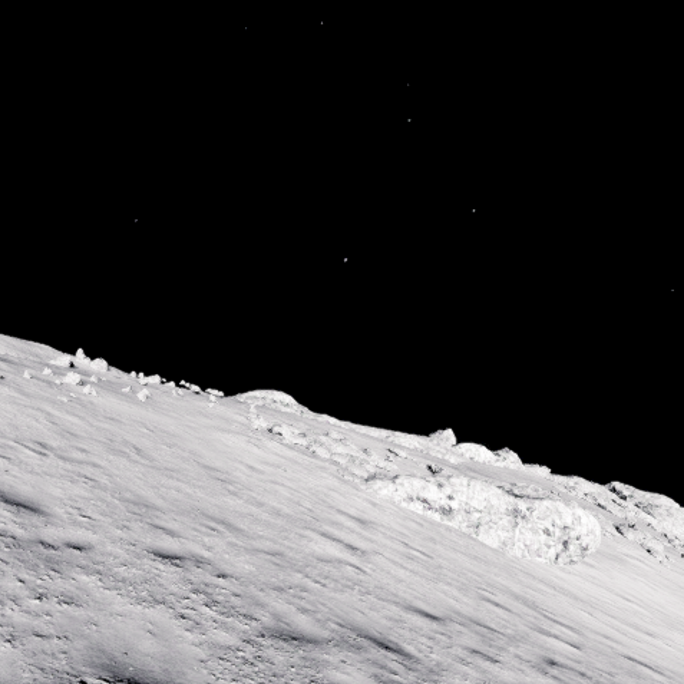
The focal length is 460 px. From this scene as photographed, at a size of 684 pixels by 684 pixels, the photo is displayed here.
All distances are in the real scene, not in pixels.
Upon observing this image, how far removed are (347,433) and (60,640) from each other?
89.0 ft

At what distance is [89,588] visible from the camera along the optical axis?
5.03 meters

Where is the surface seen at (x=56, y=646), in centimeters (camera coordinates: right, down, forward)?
(-253, 270, 389)

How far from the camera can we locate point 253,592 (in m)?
6.81

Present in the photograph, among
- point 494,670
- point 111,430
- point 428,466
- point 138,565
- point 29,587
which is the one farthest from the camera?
point 428,466

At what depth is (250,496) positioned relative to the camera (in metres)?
12.3

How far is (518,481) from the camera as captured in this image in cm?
3952

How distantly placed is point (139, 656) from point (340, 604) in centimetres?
431

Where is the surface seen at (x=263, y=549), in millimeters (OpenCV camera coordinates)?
(-1581, 4086, 8951)

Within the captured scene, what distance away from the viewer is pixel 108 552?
6081 mm

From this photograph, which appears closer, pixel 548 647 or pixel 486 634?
pixel 486 634

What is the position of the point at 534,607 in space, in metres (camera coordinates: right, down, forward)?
(5.31, 7.50, 13.71)

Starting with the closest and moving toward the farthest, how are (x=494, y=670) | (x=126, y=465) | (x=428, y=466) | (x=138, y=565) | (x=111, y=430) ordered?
(x=138, y=565) → (x=494, y=670) → (x=126, y=465) → (x=111, y=430) → (x=428, y=466)

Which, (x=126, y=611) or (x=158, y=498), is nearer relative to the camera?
(x=126, y=611)

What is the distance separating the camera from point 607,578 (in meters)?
22.6

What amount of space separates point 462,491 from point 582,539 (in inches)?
236

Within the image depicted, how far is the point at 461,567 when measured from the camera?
14491 mm

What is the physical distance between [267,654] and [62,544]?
9.84 feet

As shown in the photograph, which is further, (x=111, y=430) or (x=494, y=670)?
(x=111, y=430)

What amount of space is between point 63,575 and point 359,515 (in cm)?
1134

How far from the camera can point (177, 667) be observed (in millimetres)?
4345

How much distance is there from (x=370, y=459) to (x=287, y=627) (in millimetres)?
17898

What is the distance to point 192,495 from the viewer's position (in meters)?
10.5
